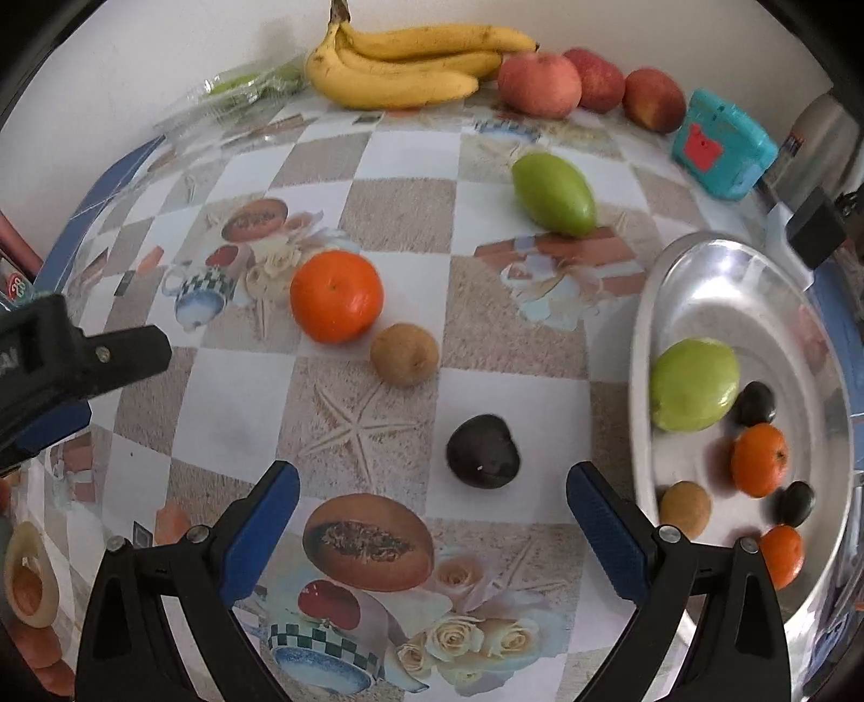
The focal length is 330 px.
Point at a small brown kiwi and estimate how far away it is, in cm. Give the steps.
Position in the image: (403, 354)
Edges: (376, 369), (433, 339)
Size in pixels = sqrt((433 - 376)^2 + (369 - 339)^2) = 64 px
Real size: about 2.5 cm
Depth = focal length * real size / size in pixels = 330 * 2.5 / 64 = 12.9 cm
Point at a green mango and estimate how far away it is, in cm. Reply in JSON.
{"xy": [553, 191], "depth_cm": 14.1}
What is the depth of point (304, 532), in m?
0.119
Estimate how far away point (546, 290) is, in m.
0.153
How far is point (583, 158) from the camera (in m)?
0.192
